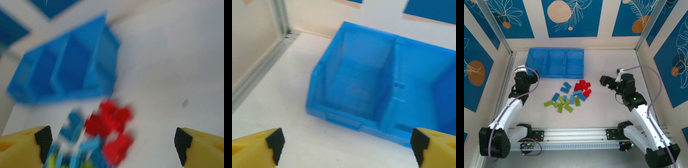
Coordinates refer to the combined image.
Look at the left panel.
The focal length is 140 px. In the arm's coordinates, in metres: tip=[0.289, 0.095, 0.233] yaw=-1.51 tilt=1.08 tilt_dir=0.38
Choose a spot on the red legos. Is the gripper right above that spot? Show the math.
Red legos: at (112, 122)
Going straight down, the gripper lands at: (172, 152)
Gap right in the image ≈ -0.113 m
Gap up in the image ≈ 0.064 m
Image right, in the arm's axes = (cos(yaw), sin(yaw)) = (cos(-1.51), sin(-1.51)) = (0.061, -0.998)
Image up, in the arm's axes = (-sin(yaw), cos(yaw)) = (0.998, 0.061)
Move = gap right × image right + gap up × image up = -0.113 × (0.061, -0.998) + 0.064 × (0.998, 0.061) = (0.057, 0.117) m
Target = tip + move = (0.289, 0.095) + (0.057, 0.117) = (0.346, 0.212) m
Distance to move = √(0.057² + 0.117²) = 0.130 m
Lined up (within 0.02 m)? 0.130 ≥ 0.02, so no
